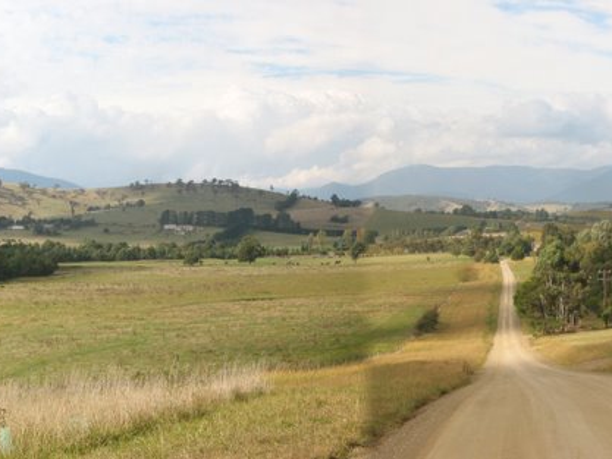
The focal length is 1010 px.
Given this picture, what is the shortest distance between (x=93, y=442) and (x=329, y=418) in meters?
4.42

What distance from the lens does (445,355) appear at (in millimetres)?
59846

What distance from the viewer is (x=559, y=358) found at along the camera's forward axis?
212 feet

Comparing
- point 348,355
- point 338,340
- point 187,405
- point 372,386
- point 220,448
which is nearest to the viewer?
point 220,448

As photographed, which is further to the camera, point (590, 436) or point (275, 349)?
point (275, 349)

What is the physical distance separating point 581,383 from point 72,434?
18.4 m

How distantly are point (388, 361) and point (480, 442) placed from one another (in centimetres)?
3657

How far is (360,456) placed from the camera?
1513 cm

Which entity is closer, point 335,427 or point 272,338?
point 335,427

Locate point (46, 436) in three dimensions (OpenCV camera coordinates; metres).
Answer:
(-4.45, 3.57, 16.94)

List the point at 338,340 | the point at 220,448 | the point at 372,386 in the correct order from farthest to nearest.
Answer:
the point at 338,340 > the point at 372,386 > the point at 220,448

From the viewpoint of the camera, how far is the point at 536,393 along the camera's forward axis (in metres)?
25.8

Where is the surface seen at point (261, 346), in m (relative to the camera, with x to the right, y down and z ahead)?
(-3.11, 8.19, 70.54)

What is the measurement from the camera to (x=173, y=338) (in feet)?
254

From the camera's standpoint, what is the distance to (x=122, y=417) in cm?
1857

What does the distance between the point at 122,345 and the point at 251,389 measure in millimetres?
48630

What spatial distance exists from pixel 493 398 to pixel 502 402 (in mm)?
1717

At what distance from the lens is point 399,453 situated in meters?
15.2

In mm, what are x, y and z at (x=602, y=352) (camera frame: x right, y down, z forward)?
(17555, 7401, 63501)

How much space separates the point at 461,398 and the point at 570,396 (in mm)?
2647

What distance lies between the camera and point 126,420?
18.6 m

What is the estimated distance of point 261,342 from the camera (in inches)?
2898
